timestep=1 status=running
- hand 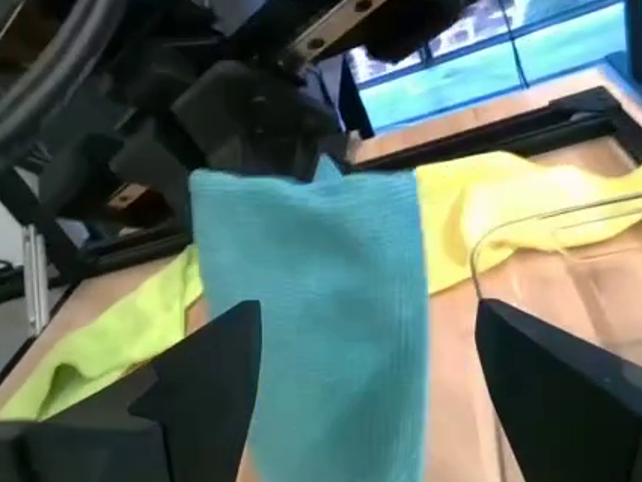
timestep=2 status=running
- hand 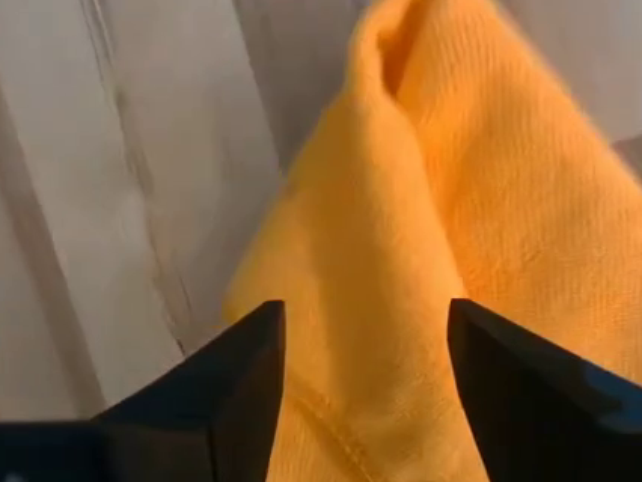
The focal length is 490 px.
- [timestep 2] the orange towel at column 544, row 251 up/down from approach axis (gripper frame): 0.3 centimeters up
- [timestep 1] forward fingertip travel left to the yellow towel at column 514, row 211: 33.6 centimeters
